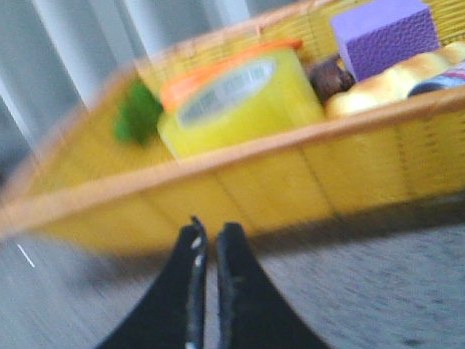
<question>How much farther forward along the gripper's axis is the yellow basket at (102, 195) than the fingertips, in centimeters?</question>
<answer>13.8 cm ahead.</answer>
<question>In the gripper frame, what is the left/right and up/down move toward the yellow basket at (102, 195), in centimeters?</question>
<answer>Move 5.4 cm to the left and 5.8 cm down.</answer>
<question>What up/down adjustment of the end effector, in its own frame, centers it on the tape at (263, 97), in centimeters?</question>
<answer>For the arm to point straight at the tape at (263, 97), its up/down shift in the gripper's frame is 2.3 cm down.</answer>
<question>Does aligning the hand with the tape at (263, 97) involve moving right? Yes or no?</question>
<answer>yes</answer>
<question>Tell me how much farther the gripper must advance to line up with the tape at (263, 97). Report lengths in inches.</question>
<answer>Roughly 7.9 in ahead of the tips.</answer>
